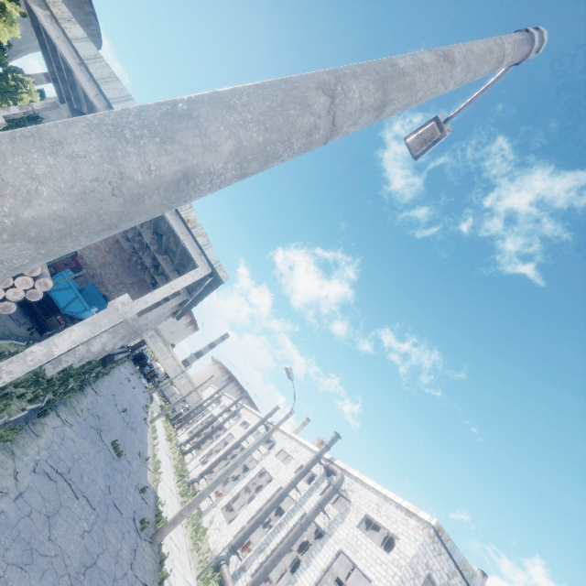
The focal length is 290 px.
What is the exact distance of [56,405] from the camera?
13320mm

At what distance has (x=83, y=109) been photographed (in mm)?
15281

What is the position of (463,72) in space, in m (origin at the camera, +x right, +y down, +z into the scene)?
(1.24, -1.60, 2.13)

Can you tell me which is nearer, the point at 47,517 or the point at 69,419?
the point at 47,517

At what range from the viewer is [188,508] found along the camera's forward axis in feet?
47.6

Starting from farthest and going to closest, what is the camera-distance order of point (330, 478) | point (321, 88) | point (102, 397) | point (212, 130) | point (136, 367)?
1. point (136, 367)
2. point (330, 478)
3. point (102, 397)
4. point (321, 88)
5. point (212, 130)

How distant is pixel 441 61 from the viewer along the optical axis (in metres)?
1.93

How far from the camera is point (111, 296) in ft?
92.9

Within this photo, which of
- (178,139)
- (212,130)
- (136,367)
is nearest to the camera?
(178,139)

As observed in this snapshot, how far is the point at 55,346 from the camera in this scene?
9.48 meters

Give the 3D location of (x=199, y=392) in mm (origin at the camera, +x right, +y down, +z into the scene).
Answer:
(-21101, 22336, 65875)

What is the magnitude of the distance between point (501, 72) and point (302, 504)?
26.9 meters

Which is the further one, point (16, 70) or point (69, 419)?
point (16, 70)

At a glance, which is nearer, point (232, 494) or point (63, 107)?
point (63, 107)

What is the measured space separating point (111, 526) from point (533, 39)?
659 inches

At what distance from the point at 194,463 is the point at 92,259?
28854 mm

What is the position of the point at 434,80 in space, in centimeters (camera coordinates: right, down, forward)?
(93, -139, 192)

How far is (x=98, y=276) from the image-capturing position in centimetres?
2809

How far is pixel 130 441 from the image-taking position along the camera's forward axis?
21469 mm

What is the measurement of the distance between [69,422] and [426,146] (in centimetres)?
1727

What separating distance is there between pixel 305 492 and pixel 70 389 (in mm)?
18710

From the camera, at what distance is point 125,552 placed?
10930mm

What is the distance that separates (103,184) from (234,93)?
65 cm
